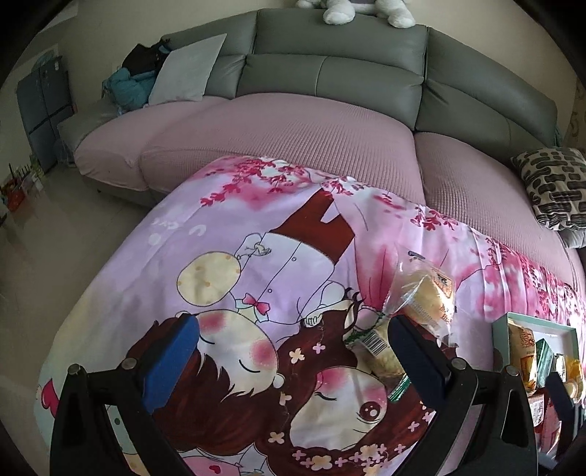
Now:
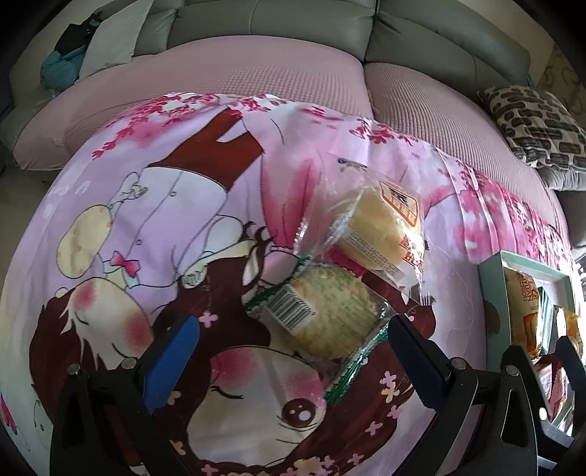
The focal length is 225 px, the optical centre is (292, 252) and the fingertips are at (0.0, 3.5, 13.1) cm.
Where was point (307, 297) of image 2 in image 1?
[385, 337]
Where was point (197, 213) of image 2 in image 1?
[314, 277]
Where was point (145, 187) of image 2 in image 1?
[268, 248]
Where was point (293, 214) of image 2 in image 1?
[376, 285]
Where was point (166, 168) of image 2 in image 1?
[286, 237]
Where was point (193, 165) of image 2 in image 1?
[306, 238]
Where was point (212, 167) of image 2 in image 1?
[321, 243]
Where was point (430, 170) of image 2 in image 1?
[465, 251]
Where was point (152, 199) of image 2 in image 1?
[277, 259]
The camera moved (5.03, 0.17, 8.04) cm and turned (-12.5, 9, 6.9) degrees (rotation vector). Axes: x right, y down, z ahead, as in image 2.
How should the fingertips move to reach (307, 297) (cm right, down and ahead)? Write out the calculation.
Same point in image 1: (385, 337)
Lens distortion: too large to triangulate
Estimated depth ≈ 11.5 cm
Right of the camera = (x − centre x) × depth / focal length = (307 − 292) × 11.5 / 225 = 0.8 cm
Down from the camera = (y − centre y) × depth / focal length = (297 − 252) × 11.5 / 225 = 2.3 cm
From the fingertips = (right, down, depth) − fingertips = (0.8, 2.3, 11.5) − (0.0, 3.5, 13.1) = (0.8, -1.2, -1.6) cm
Would closing now pinch that exact spot? maybe
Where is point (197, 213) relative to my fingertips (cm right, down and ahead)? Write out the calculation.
Same point in image 1: (314, 277)
Lens distortion: too large to triangulate
Estimated depth ≈ 14.0 cm
Right of the camera ≈ -6.4 cm
Down from the camera ≈ -2.6 cm
From the fingertips = (right, down, depth) − fingertips = (-6.4, -2.6, 14.0) − (0.0, 3.5, 13.1) = (-6.4, -6.1, 0.9) cm
Would closing now pinch that exact spot? no
